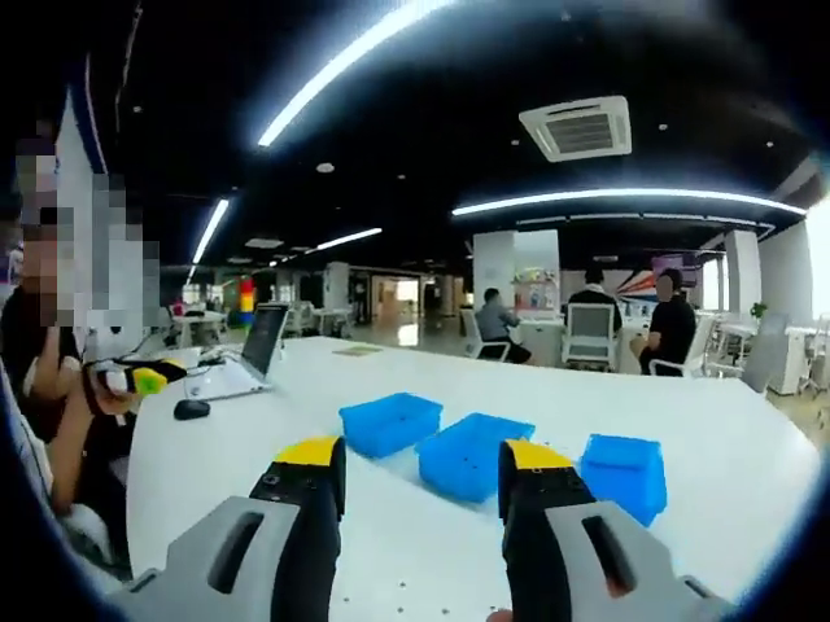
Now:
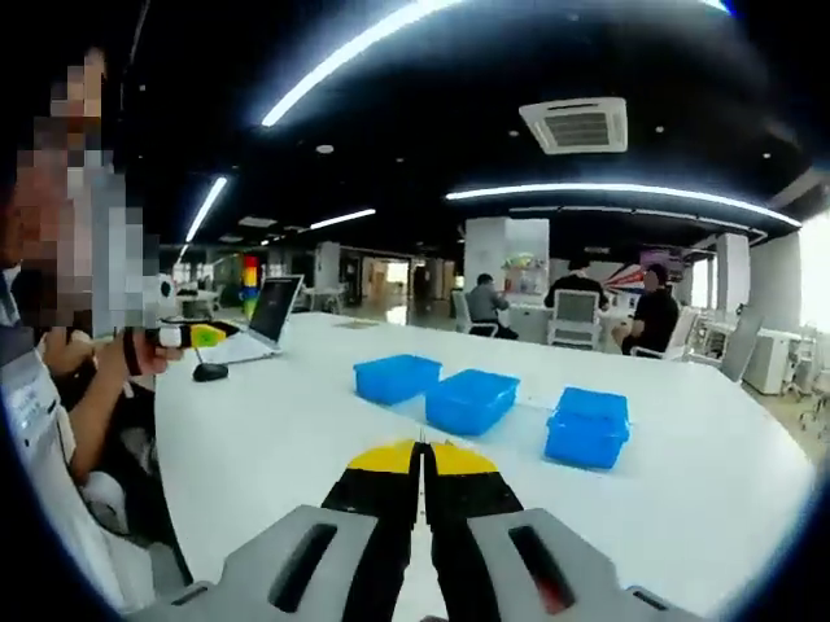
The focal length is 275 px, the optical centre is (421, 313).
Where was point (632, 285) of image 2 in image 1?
[643, 292]
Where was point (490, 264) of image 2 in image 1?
[499, 280]
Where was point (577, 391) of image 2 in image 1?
[604, 438]
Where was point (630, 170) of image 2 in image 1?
[636, 173]
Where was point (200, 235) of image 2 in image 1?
[207, 256]
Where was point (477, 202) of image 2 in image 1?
[484, 217]
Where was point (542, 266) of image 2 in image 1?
[553, 279]
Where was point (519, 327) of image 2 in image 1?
[531, 344]
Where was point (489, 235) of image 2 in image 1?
[497, 249]
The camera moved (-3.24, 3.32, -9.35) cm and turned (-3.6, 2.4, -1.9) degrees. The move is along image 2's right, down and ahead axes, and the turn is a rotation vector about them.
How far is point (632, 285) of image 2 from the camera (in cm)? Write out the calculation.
In image 1: (643, 292)
Lens distortion: too large to triangulate
Depth ≈ 405.3 cm
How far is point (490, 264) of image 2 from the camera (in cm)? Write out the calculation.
In image 1: (499, 280)
Lens distortion: small
With the camera's turn undone = (499, 280) rotated by (3.6, -2.4, 1.9) degrees = (489, 265)
Shift in x = 489 - 490 = -1 px, too small to triangulate
Depth ≈ 455.5 cm
